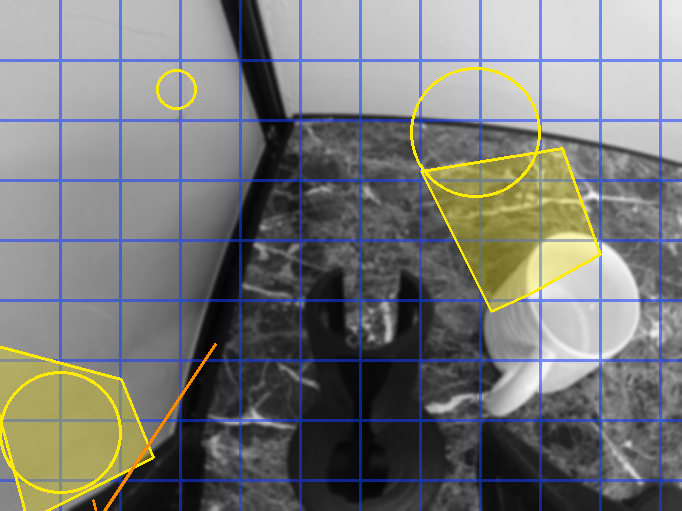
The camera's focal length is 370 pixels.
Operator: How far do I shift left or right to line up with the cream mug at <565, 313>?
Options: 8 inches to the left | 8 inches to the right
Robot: 8 inches to the right
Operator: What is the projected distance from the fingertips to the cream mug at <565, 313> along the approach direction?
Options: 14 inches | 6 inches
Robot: 6 inches
